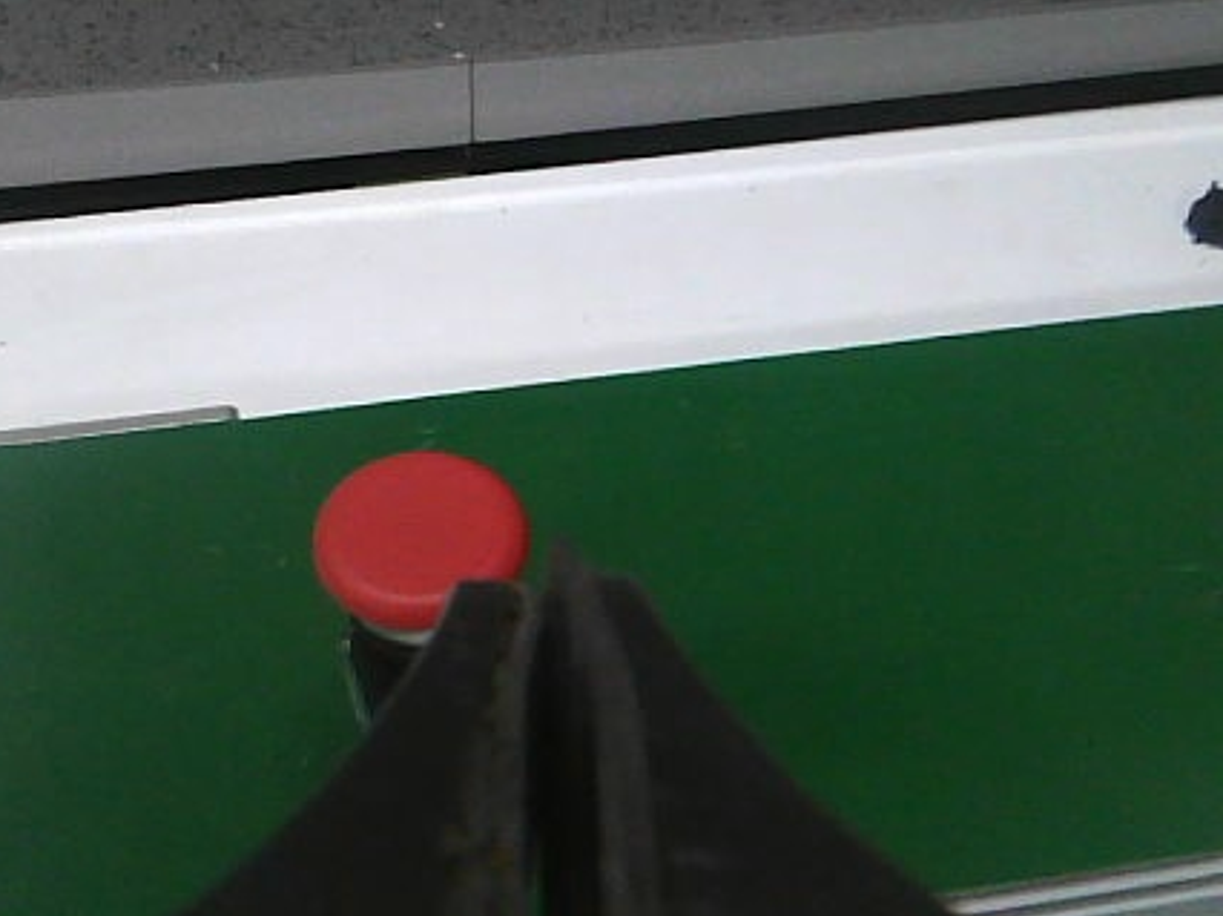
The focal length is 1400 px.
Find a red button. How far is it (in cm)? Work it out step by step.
Position in the image: (417, 524)
Opposite edges: (328, 590), (503, 481)
Apparent span = √((503 - 328)² + (590 - 481)²) = 206 px
Real span ≈ 3.8 cm
Distance from the camera = focal length · real span / apparent span = 1400 · 3.8 / 206 = 25.8 cm
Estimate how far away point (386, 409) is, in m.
0.368
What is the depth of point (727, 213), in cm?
52.5
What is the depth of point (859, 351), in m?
0.382
